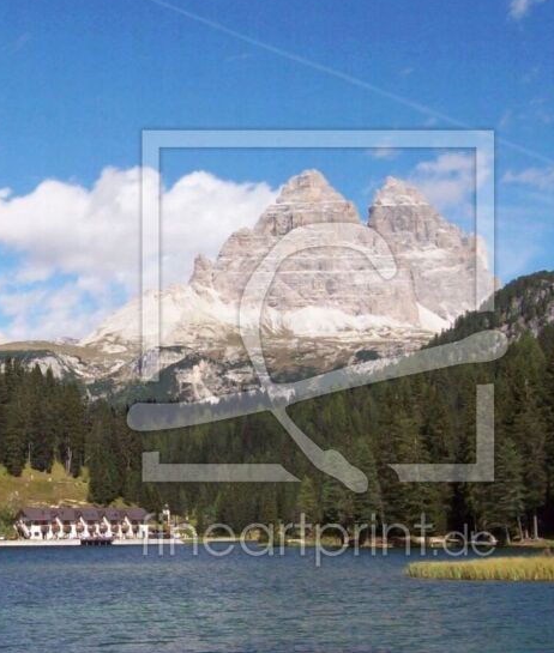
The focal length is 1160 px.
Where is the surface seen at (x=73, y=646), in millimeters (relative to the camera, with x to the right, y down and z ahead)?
(-10578, 16697, 60357)

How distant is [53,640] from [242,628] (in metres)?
10.8

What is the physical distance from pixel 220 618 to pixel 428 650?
2049 cm

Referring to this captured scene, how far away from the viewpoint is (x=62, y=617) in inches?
2985

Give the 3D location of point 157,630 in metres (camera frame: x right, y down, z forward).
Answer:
(-6.88, 17.61, 66.78)

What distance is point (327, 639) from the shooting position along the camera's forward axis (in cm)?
6059

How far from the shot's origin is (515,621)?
65.7 m

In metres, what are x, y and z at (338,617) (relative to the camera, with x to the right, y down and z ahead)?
(3.80, 17.94, 70.72)

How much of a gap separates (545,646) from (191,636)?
19.5 m

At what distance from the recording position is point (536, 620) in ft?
217

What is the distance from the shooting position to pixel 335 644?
5870 cm

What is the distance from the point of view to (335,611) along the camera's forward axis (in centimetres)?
7446

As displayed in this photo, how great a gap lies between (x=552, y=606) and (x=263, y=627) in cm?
1955

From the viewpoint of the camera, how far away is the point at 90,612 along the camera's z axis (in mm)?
79143

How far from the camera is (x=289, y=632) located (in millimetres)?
64210

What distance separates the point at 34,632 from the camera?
67590 millimetres
